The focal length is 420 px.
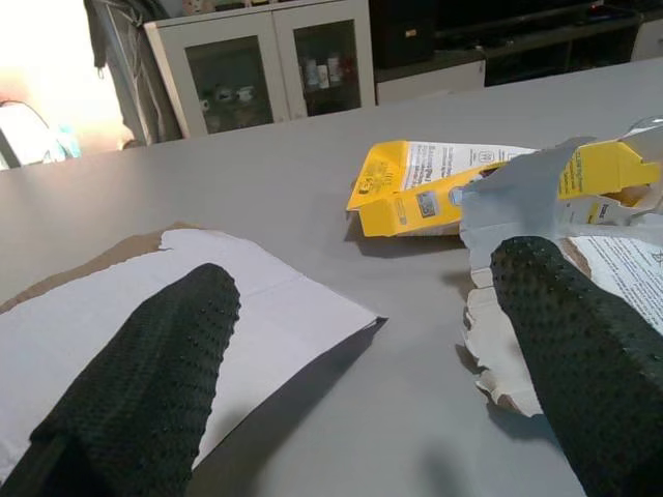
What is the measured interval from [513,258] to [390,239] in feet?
0.796

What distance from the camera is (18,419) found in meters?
0.164

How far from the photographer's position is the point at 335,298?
24.3 cm

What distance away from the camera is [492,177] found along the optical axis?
243 millimetres

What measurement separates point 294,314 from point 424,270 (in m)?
0.117

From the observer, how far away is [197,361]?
0.257 ft

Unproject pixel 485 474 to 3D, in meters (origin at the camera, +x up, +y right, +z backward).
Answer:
(-0.097, 0.065, -0.181)

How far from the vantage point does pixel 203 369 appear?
0.267 feet

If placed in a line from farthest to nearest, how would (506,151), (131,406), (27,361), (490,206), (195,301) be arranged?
(506,151)
(490,206)
(27,361)
(195,301)
(131,406)

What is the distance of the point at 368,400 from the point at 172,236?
159mm

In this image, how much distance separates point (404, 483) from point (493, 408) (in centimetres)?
5.7

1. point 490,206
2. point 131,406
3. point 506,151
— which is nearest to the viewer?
point 131,406

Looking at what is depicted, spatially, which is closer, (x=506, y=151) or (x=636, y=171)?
(x=636, y=171)

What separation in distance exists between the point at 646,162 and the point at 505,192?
3.96 inches

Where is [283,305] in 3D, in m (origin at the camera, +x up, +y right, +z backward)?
(-0.030, -0.027, -0.223)

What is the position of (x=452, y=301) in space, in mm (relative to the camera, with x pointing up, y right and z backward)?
(-33, 74, -268)

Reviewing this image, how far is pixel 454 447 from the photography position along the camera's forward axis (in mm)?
191

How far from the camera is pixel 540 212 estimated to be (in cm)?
24.5

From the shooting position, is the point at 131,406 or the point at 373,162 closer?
the point at 131,406

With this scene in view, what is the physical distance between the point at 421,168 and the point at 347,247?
0.099 metres

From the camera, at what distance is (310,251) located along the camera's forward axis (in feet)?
1.094

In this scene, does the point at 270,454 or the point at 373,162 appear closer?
the point at 270,454

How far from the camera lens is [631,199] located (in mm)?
283
